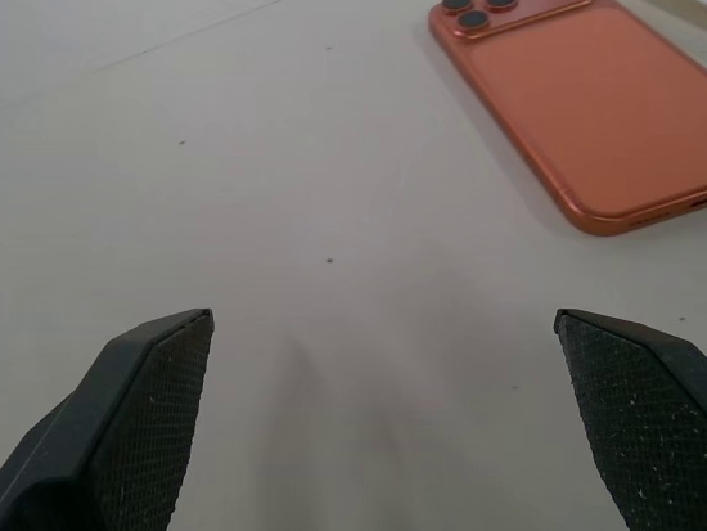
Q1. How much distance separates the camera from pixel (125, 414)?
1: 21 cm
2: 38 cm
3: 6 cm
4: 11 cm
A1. 3: 6 cm

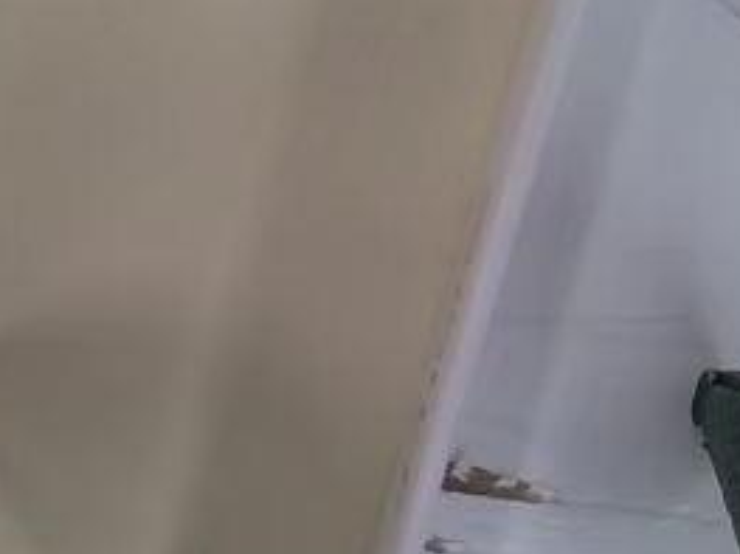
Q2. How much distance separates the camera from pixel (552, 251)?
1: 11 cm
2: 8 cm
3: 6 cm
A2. 1: 11 cm

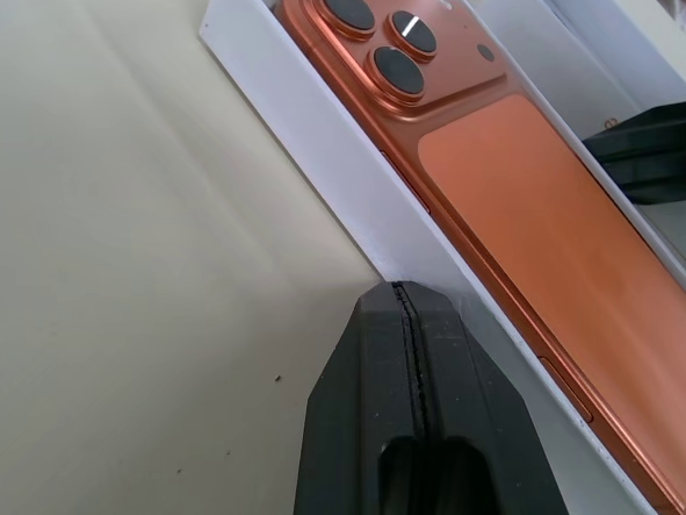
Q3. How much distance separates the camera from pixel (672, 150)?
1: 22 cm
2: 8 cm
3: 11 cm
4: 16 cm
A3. 4: 16 cm

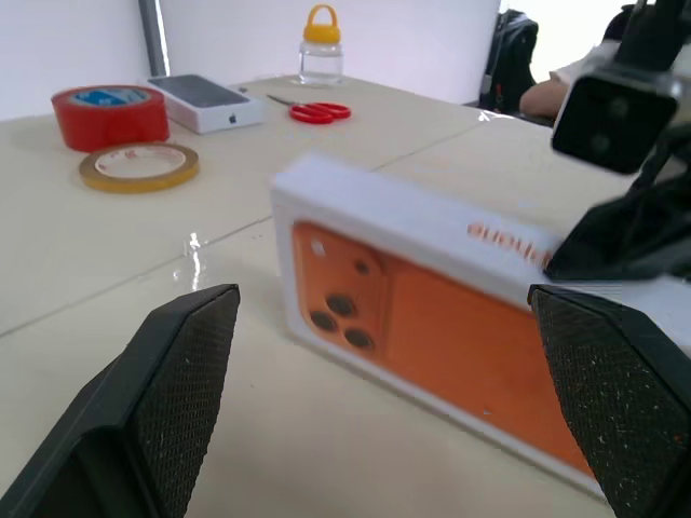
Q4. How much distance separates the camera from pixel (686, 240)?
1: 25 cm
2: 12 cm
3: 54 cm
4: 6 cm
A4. 2: 12 cm

